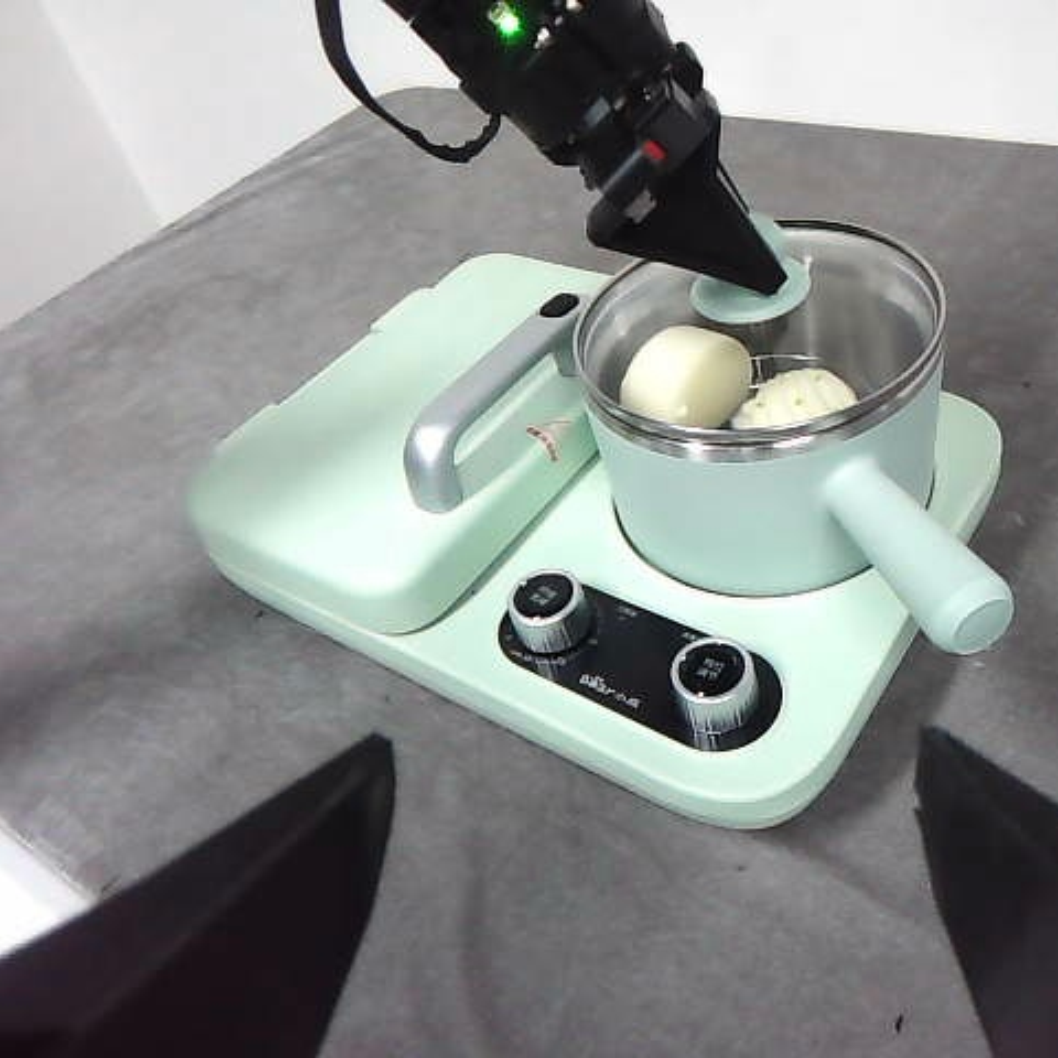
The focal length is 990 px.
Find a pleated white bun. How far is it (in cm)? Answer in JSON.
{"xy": [792, 397], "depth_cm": 42.0}
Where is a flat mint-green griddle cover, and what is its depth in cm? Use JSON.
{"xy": [358, 472], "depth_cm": 48.5}
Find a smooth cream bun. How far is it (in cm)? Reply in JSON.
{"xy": [682, 375], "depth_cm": 44.0}
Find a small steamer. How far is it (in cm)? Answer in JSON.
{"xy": [754, 519], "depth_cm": 39.5}
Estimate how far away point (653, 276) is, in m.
0.47
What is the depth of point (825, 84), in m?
0.85
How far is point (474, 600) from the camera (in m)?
0.46
